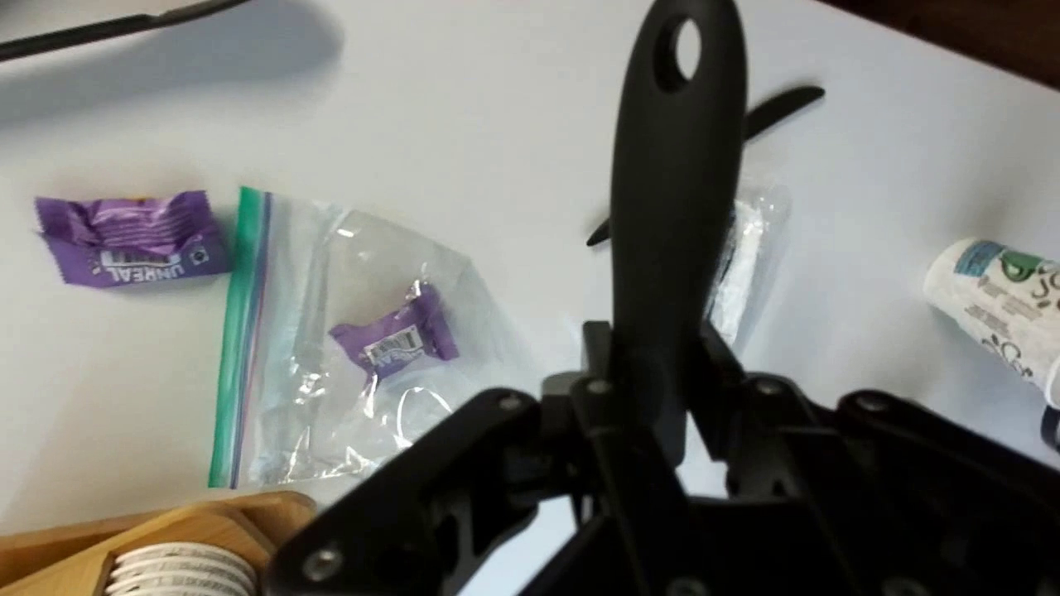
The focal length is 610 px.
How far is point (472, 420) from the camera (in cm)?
11.5
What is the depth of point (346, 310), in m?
0.342
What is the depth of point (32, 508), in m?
0.351
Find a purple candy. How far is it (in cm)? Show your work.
Pixel: (136, 240)
Edge pixels: (131, 200), (135, 285)
Span in the image = sqrt((135 - 131)^2 + (285 - 200)^2) = 85 px
Actual span ≈ 4.1 cm
Distance from the camera = focal length * actual span / span in the image = 610 * 4.1 / 85 = 29.4 cm
